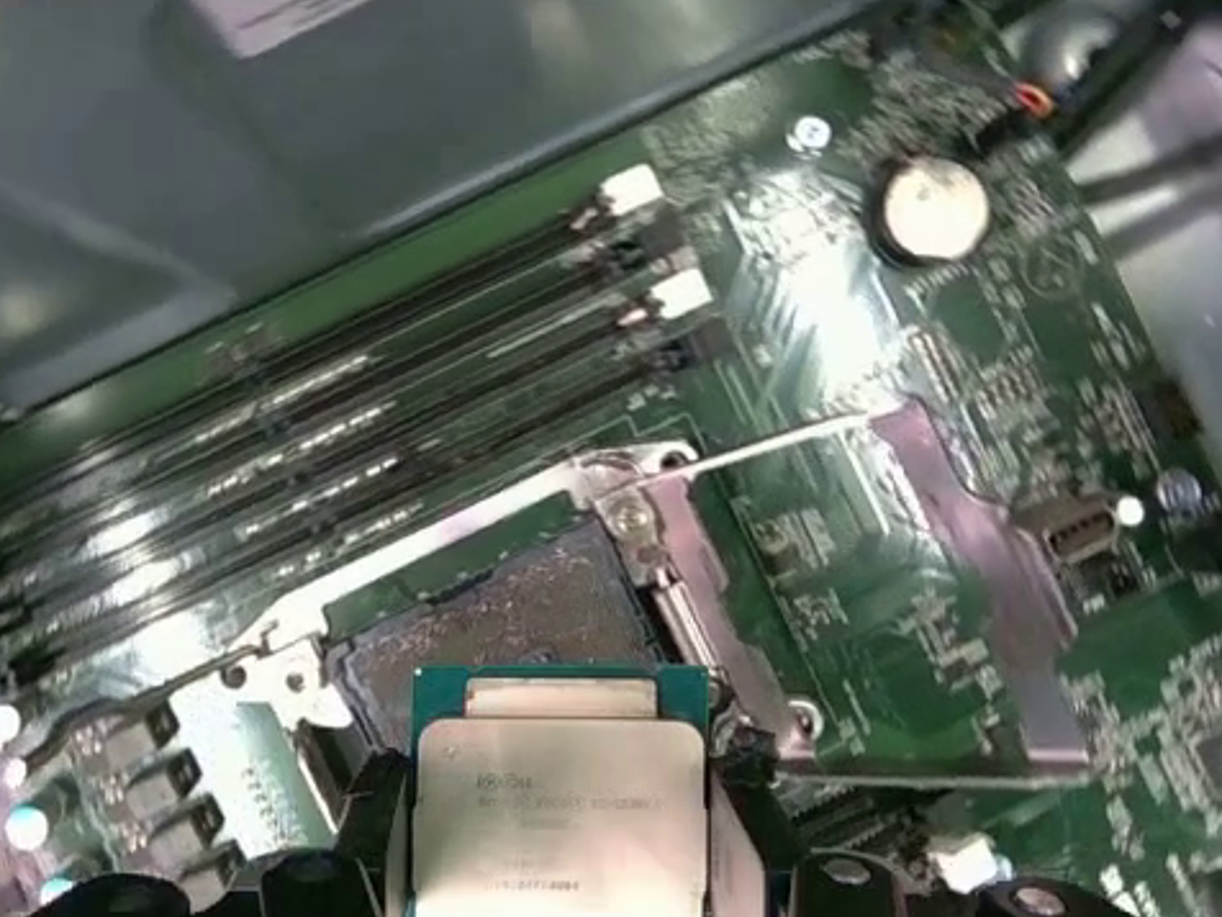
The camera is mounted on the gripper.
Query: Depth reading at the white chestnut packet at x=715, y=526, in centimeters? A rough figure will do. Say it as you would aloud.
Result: no white chestnut packet in this image
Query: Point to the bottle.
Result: no bottle visible
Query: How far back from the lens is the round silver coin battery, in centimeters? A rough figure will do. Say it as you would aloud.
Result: nineteen centimetres
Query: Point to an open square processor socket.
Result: x=504, y=622
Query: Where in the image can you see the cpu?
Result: x=555, y=812
